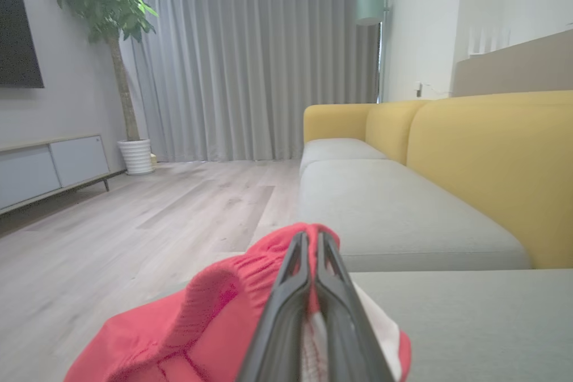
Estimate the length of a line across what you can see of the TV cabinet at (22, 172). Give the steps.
Physical size ≈ 35.8 cm
Opposite edges: (15, 145), (30, 202)
Size in the image = √((30 - 15)² + (202 - 145)²) = 59 px
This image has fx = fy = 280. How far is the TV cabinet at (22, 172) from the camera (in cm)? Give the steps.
Distance = focal length × physical size / size in the image = 280 × 35.8 / 59 = 169.9 cm
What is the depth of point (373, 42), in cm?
335.4
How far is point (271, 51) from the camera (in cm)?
336.3
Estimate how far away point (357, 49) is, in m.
3.380
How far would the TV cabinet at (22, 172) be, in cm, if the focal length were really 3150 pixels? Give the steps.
Distance = focal length × physical size / size in the image = 3150 × 35.8 / 59 = 1911.4 cm
